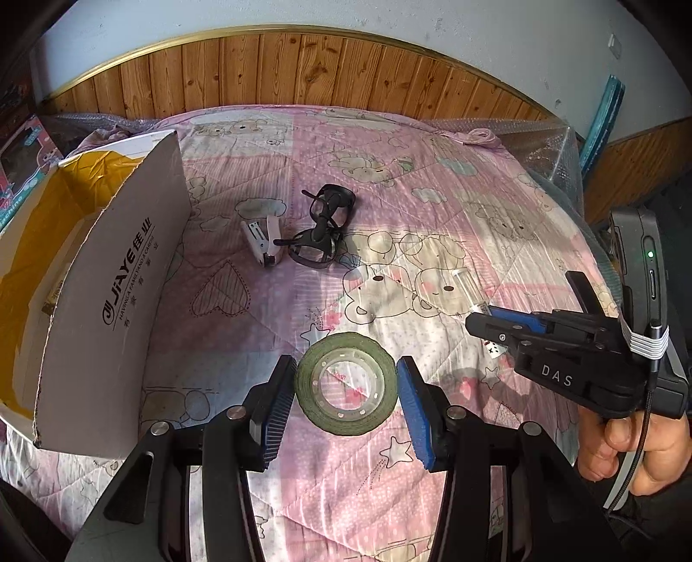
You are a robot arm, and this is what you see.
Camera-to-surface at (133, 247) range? ~16.7 cm
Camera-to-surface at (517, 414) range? ~22.1 cm
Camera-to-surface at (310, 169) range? ~38.6 cm
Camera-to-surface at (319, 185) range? ~36.4 cm
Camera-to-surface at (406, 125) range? ~58.5 cm
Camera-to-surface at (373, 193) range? ~37.3 cm
